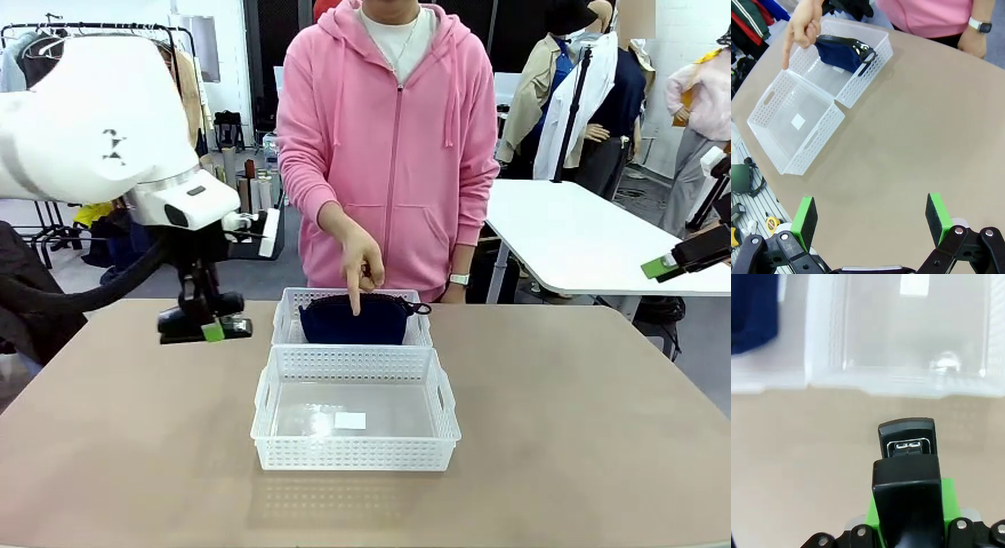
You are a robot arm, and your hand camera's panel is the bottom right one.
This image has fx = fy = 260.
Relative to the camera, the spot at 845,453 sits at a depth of 372 millimetres.
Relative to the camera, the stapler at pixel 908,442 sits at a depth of 134 millimetres.
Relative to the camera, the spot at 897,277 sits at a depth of 304 millimetres.
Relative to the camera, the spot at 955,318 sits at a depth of 297 millimetres.
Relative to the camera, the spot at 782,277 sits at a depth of 344 millimetres.
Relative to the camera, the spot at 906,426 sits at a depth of 134 millimetres.
